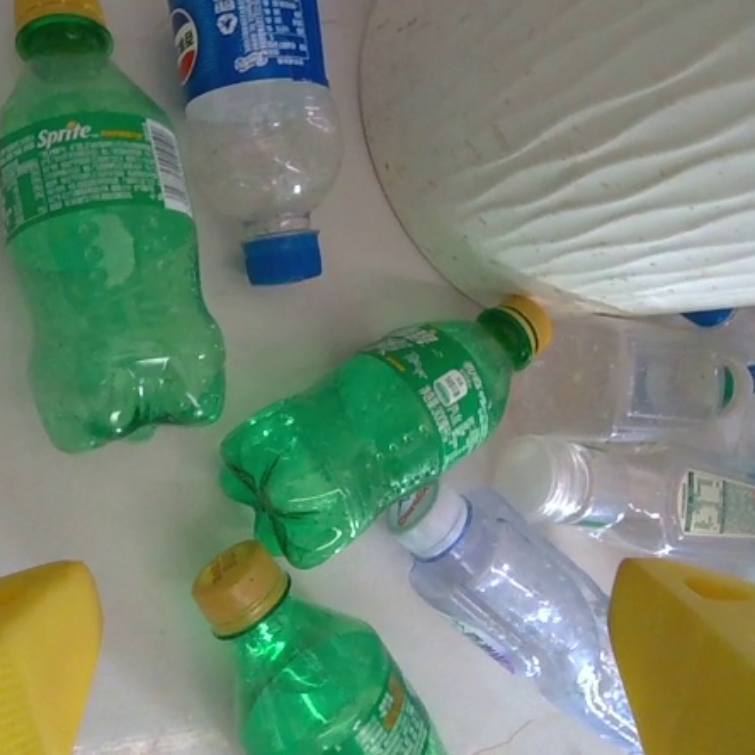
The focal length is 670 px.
- length (the blue cap at (283,257)): 1.2 in
